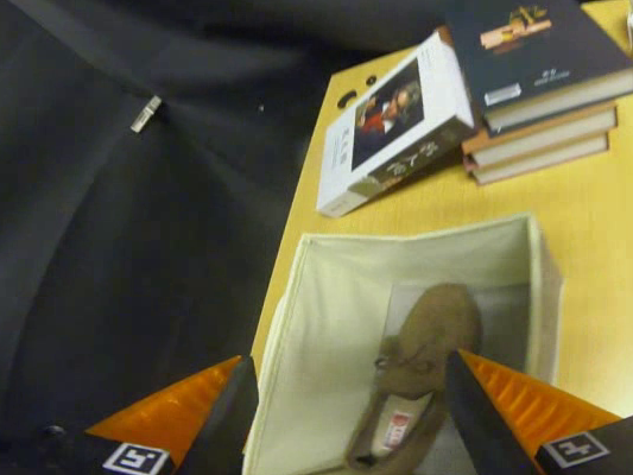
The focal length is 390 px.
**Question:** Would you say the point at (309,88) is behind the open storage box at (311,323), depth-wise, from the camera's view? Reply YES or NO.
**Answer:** YES

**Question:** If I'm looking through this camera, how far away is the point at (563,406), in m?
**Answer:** 0.088 m

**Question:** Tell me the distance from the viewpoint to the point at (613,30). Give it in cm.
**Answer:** 35.4 cm

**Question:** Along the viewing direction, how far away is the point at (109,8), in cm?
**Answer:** 62.4 cm

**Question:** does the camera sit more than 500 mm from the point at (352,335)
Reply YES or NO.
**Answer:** NO

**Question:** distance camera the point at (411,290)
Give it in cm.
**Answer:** 42.0 cm

